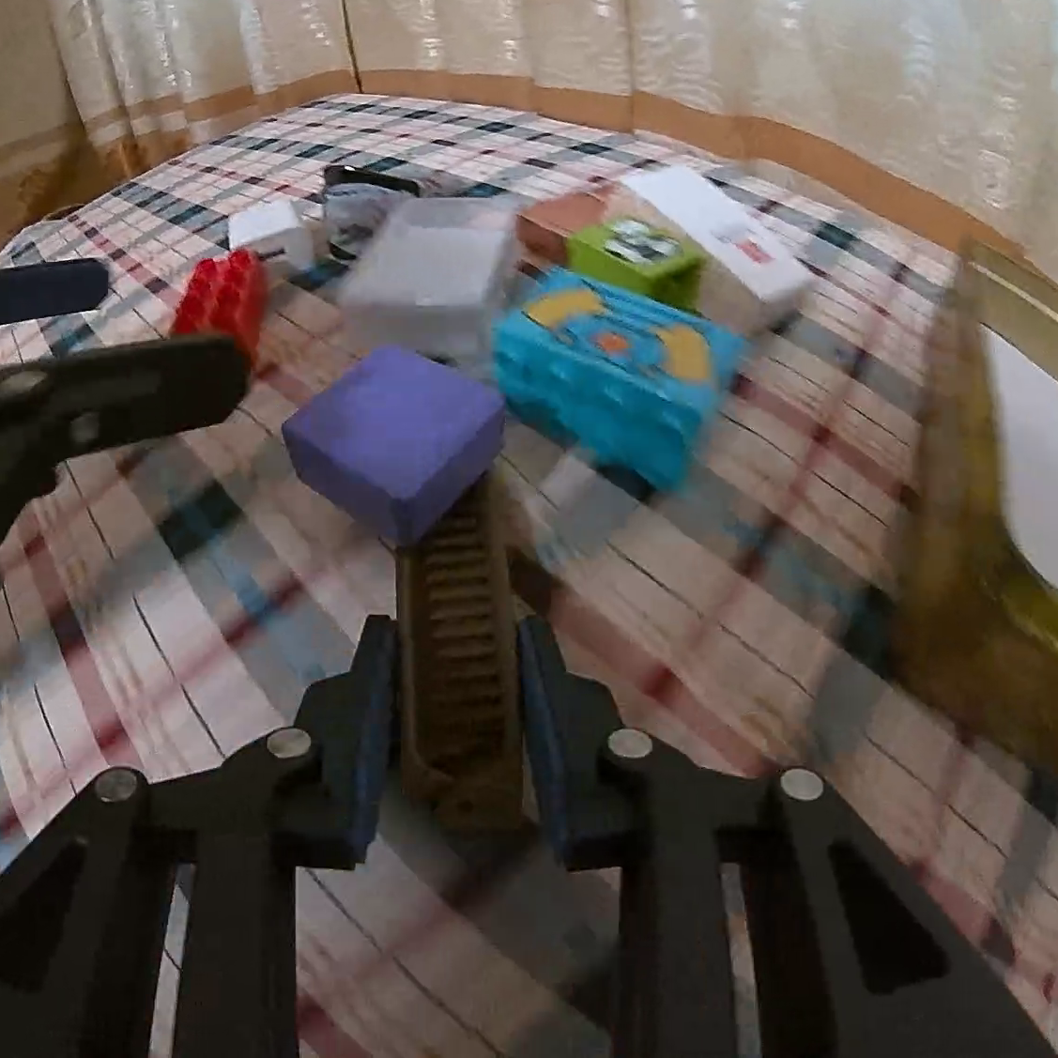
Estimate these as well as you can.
Prompt: The purple block seen at (x=396, y=441): which way does the blue toy brick seen at (x=621, y=374) have to move to get there, right or left?
(a) left
(b) right
Response: (a) left

Prompt: Is the purple block seen at (x=396, y=441) narrow enough for the robot's fingers, which open to 4in?
(a) No
(b) Yes
Response: (b) Yes

